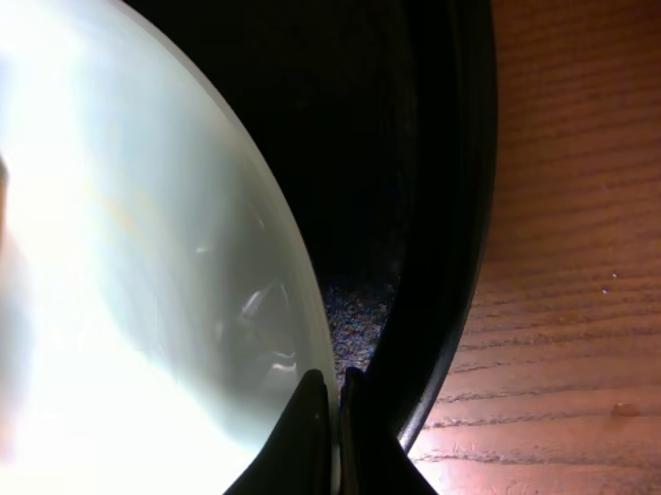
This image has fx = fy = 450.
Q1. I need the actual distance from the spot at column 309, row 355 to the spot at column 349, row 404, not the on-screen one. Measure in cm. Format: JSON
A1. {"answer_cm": 3.1}

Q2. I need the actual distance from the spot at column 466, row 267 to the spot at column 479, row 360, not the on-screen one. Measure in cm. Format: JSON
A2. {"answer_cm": 3.5}

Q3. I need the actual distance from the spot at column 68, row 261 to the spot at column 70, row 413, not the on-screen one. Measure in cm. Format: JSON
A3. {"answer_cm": 4.2}

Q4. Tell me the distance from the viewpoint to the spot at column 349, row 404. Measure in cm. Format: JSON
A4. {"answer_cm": 7.6}

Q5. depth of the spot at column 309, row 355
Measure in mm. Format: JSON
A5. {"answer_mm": 106}

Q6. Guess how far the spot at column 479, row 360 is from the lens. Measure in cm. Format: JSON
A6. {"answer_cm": 13.4}

